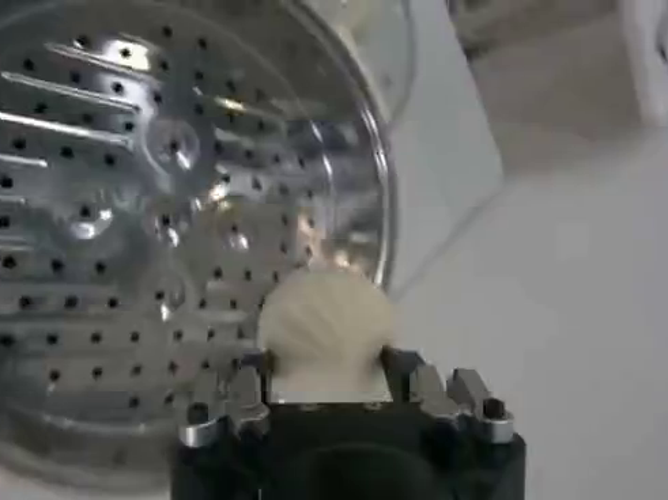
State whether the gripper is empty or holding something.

The gripper is holding something between its jaws.

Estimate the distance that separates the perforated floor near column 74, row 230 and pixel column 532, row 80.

1097mm.

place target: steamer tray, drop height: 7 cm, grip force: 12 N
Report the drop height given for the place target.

7 cm

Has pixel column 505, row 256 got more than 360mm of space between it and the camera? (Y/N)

Y.

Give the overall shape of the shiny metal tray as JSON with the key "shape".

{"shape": "round"}

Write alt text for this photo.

A black robotic gripper holds a pale, rounded item beside a shiny metal steamer tray full of small holes.

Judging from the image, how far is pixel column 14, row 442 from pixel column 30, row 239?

114mm.

